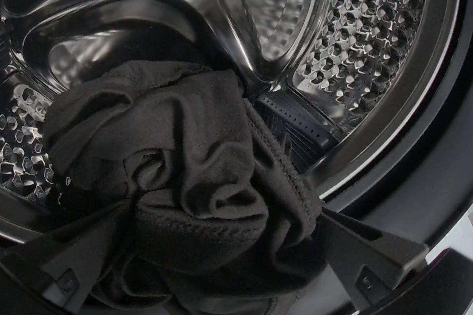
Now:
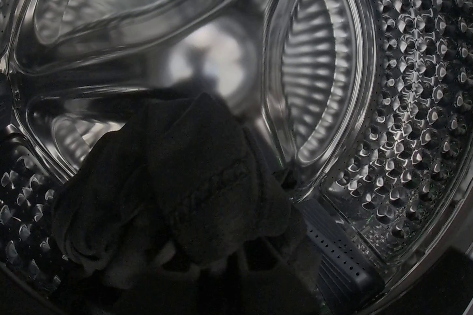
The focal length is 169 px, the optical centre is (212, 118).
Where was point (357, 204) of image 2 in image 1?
[318, 90]
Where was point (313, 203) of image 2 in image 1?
[280, 93]
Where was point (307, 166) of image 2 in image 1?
[272, 61]
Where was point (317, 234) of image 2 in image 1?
[286, 112]
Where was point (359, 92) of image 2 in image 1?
out of view
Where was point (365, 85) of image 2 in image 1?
out of view
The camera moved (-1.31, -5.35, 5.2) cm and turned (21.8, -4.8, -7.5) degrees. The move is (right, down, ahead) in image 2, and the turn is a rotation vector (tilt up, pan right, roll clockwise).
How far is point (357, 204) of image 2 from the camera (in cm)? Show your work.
In image 1: (318, 90)
Lens distortion: too large to triangulate
Depth by eye ≈ 18.0 cm
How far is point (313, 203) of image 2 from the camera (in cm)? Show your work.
In image 1: (280, 93)
Lens distortion: too large to triangulate
Depth by eye ≈ 22.8 cm
